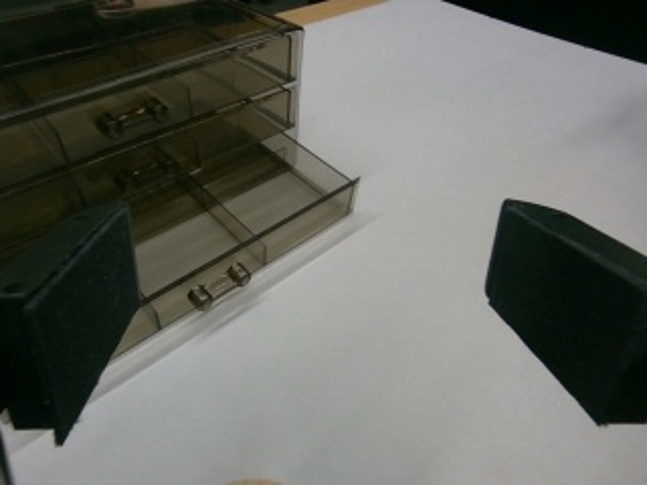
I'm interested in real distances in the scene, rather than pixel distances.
Question: how far between the spot at 476,247 and the spot at 39,221
Answer: 10.2 inches

Question: Estimate the distance from the camera to the spot at 39,221.
Answer: 8.3 inches

Question: Report the depth value at the spot at 459,124.
Answer: 16.1 inches

Question: I need to know: is the spot at 476,247 nearer the camera than the spot at 63,104 is? (yes/no)
Answer: no

Question: Any idea how far the spot at 267,35 is from the spot at 29,233?
Answer: 6.7 inches

Question: Estimate the true distance between the spot at 459,124 and the spot at 57,128.
Answer: 13.0 inches

Question: What's nearer the camera in this picture, the spot at 57,128 or the spot at 267,35?
Answer: the spot at 57,128

